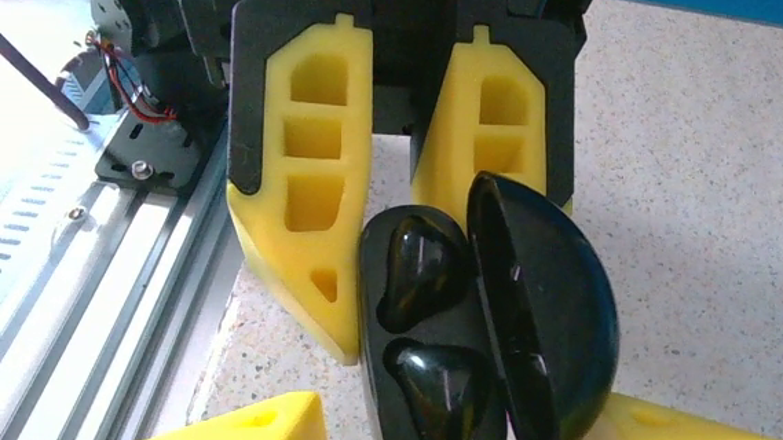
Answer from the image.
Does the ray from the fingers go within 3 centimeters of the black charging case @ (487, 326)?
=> Yes
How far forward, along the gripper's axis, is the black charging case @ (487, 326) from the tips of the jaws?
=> 0.5 centimeters
